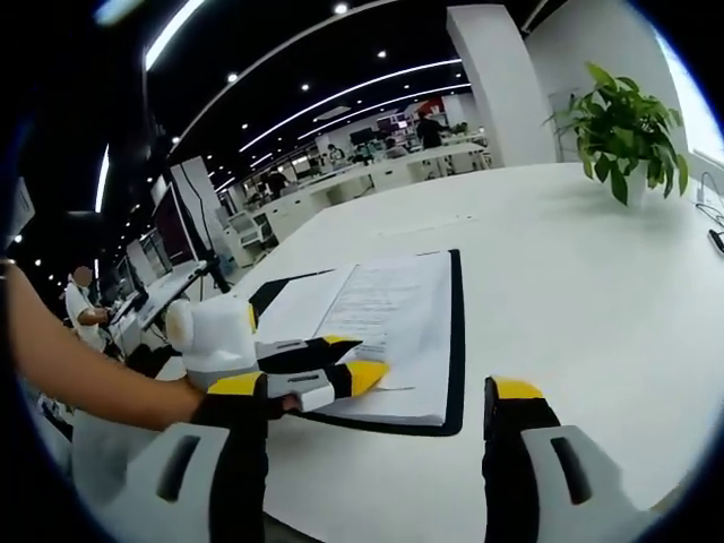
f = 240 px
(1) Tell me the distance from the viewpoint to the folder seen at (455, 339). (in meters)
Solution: 0.242 meters
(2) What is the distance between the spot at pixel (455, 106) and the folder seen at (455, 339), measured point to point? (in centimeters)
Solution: 707.2 centimeters
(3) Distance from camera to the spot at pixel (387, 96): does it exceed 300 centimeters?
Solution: Yes
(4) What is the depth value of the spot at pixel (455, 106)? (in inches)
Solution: 197.5 inches
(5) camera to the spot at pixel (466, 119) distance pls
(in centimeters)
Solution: 510.6 centimeters
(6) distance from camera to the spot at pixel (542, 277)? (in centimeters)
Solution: 26.7 centimeters
